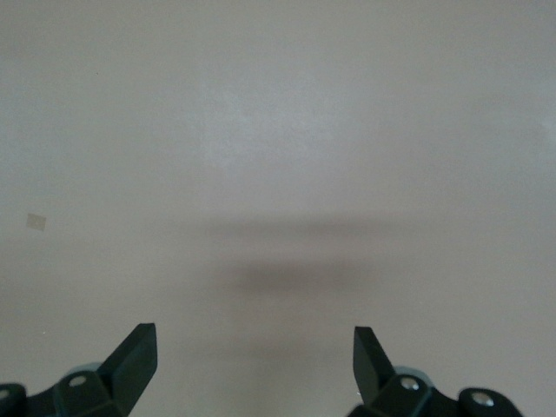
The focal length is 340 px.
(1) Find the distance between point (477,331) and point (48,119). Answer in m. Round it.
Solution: 0.79 metres
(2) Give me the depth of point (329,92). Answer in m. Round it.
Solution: 0.52 metres
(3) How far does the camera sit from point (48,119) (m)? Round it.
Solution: 0.53 metres
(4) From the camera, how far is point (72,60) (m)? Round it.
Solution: 0.52 metres
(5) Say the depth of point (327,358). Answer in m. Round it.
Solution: 0.58 metres
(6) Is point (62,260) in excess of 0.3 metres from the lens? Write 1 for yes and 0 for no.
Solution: 1
